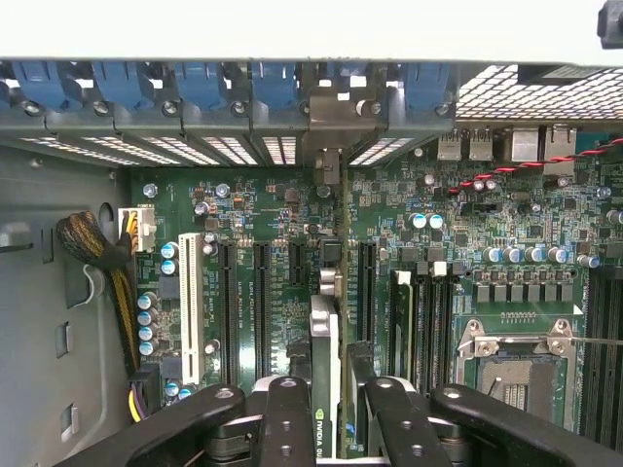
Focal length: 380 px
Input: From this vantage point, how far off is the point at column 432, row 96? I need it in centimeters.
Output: 10.6 cm from the camera.
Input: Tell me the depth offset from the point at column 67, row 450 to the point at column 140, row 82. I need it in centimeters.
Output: I'd say -6.9 cm.
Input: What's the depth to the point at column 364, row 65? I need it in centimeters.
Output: Around 10.8 cm.
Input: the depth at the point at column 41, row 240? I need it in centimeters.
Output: Around 15.3 cm.
